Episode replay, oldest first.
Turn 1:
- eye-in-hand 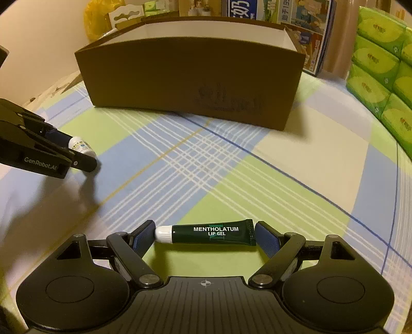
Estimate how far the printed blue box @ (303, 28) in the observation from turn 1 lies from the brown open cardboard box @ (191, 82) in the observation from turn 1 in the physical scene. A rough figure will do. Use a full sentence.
The estimated distance from the printed blue box @ (303, 28) in the observation from turn 1 to the brown open cardboard box @ (191, 82) in the observation from turn 1 is 14 in.

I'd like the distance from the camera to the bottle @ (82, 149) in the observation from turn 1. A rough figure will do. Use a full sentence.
The depth of the bottle @ (82, 149) in the observation from turn 1 is 8 in.

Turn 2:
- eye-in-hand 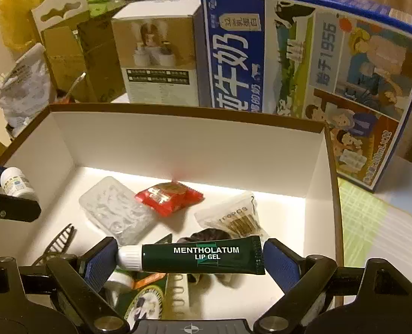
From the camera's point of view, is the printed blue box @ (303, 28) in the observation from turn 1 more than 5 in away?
yes

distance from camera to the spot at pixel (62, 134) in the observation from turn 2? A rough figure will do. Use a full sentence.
The distance from the camera to the spot at pixel (62, 134) in the observation from turn 2 comes out to 14 in.

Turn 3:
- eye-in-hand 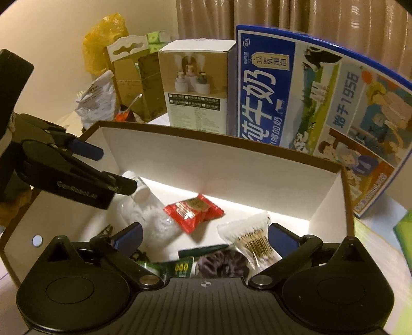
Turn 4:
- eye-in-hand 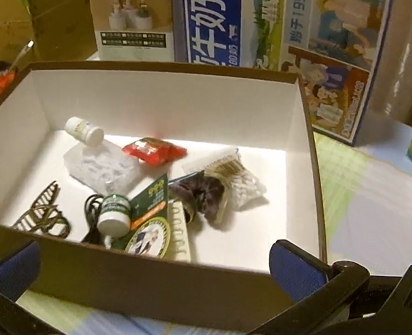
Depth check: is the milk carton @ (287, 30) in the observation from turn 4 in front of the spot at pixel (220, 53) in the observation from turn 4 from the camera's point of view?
yes

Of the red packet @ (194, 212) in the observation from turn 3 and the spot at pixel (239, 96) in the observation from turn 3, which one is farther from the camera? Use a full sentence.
Of the pair the spot at pixel (239, 96) in the observation from turn 3 and the red packet @ (194, 212) in the observation from turn 3, the one farther out is the spot at pixel (239, 96) in the observation from turn 3.

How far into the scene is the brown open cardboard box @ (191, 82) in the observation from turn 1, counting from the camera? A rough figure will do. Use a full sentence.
The distance between the lens and the brown open cardboard box @ (191, 82) in the observation from turn 1 is 9 in.

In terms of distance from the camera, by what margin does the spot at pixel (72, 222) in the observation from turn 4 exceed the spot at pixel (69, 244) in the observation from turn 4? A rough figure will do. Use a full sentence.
Along the optical axis, the spot at pixel (72, 222) in the observation from turn 4 is offset behind the spot at pixel (69, 244) in the observation from turn 4 by 6 in.

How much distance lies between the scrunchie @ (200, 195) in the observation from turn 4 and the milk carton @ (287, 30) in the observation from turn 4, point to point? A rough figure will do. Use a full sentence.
A straight line from the scrunchie @ (200, 195) in the observation from turn 4 to the milk carton @ (287, 30) in the observation from turn 4 would be 9 in long.

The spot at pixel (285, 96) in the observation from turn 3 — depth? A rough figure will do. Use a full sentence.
The picture puts the spot at pixel (285, 96) in the observation from turn 3 at a depth of 9 in.

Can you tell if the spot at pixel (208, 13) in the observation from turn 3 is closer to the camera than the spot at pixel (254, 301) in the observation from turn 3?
no

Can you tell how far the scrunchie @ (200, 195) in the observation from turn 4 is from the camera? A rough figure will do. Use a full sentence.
Judging by eye, the scrunchie @ (200, 195) in the observation from turn 4 is 15 in from the camera.

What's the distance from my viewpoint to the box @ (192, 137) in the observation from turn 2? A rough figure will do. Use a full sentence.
The box @ (192, 137) in the observation from turn 2 appears at a camera distance of 12 in.

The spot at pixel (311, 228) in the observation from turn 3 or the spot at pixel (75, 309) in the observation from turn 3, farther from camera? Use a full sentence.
Comparing how far the spot at pixel (311, 228) in the observation from turn 3 and the spot at pixel (75, 309) in the observation from turn 3 are from the camera, the farther is the spot at pixel (311, 228) in the observation from turn 3.

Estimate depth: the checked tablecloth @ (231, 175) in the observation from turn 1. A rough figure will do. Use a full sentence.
The checked tablecloth @ (231, 175) in the observation from turn 1 is at a depth of 8 in.

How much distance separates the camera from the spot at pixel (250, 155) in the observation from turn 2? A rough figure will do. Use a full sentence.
The spot at pixel (250, 155) in the observation from turn 2 has a depth from the camera of 12 in.

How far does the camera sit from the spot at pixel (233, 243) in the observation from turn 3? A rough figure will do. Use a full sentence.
From where the picture was taken, the spot at pixel (233, 243) in the observation from turn 3 is about 8 in away.

